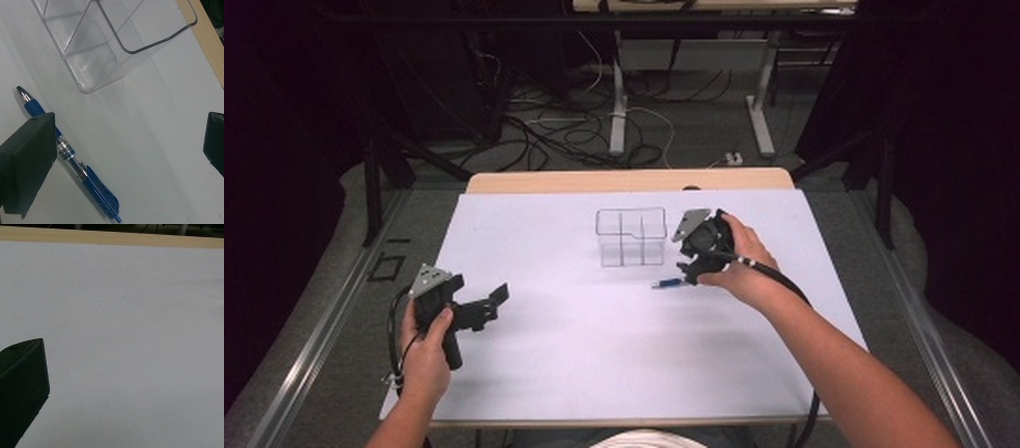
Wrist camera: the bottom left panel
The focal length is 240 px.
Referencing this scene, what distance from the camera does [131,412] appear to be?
19.1cm

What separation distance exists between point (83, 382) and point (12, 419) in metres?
0.139

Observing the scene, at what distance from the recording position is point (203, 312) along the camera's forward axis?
11.66 inches

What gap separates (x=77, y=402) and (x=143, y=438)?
0.059 meters

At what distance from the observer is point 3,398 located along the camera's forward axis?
6.7 centimetres

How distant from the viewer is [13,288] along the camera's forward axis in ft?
0.953

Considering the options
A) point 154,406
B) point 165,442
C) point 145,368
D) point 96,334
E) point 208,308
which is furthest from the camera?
point 208,308

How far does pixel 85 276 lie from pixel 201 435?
236 millimetres

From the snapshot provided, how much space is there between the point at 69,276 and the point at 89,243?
13.6cm

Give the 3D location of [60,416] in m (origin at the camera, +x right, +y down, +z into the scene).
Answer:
(-0.038, 0.060, 0.186)

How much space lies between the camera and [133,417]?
0.618ft

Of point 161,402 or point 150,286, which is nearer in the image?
point 161,402

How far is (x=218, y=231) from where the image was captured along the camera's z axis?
1.959 m

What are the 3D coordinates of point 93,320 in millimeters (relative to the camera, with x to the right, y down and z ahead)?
(-19, -17, 265)

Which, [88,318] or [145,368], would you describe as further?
[88,318]

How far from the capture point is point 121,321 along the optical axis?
0.882 ft

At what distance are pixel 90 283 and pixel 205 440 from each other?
225mm

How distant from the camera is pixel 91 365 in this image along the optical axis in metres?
0.222

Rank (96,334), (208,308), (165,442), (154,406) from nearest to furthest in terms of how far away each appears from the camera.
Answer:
(165,442) → (154,406) → (96,334) → (208,308)

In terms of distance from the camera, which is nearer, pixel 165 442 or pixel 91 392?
pixel 165 442

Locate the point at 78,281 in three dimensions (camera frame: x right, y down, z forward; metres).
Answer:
(-0.041, -0.069, 0.315)

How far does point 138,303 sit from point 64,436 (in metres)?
0.176

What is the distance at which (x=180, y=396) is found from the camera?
0.672ft
